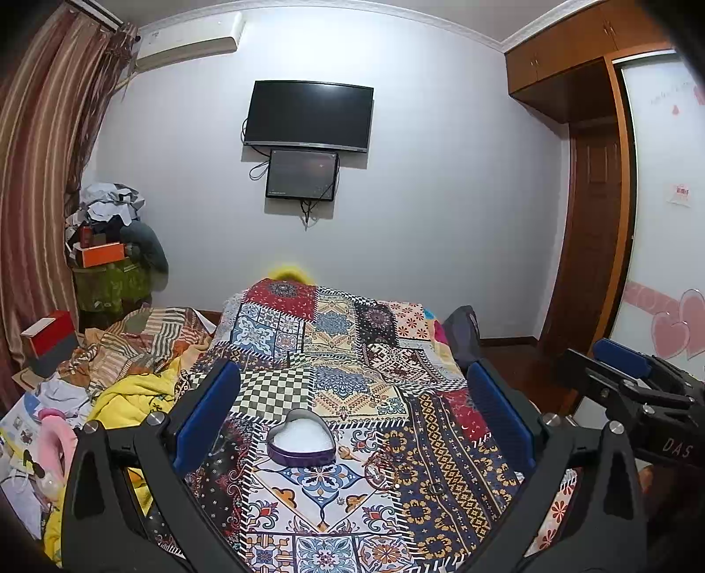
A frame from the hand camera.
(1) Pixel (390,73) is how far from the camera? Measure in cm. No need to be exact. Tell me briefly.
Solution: Roughly 135 centimeters from the viewpoint.
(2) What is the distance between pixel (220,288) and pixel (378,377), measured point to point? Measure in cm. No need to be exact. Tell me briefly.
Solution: About 140 centimeters apart.
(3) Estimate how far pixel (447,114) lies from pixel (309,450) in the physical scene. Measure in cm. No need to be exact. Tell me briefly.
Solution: My estimate is 190 centimeters.
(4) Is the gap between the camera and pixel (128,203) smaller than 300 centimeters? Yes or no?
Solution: yes
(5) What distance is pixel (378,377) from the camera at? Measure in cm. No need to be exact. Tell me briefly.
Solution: Somewhere near 60 centimeters.
